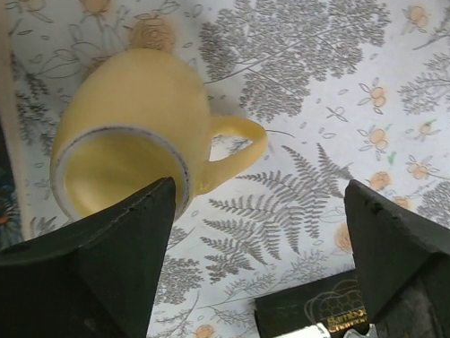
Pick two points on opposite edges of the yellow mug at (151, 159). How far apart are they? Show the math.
True size ≈ 7.0 cm
Endpoints: (75, 95), (194, 196)
Apparent size = √((194 - 75)² + (196 - 95)²) = 156 px
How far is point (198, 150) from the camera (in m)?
0.17
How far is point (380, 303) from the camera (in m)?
0.10
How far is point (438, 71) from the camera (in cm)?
26.8
